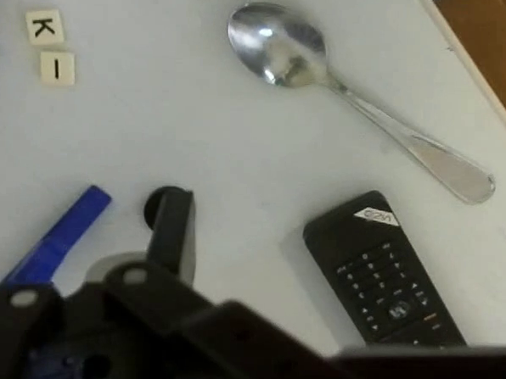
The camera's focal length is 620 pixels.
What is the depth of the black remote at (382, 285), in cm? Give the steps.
True size ≈ 5.4 cm
Endpoints: (344, 307), (421, 263)
Size in pixels = √((421 - 344)² + (307 - 263)²) = 89 px
Distance = focal length · true size / size in pixels = 620 · 5.4 / 89 = 37.6 cm
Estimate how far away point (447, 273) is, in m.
0.401
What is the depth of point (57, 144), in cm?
37.4
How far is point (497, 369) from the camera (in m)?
0.093
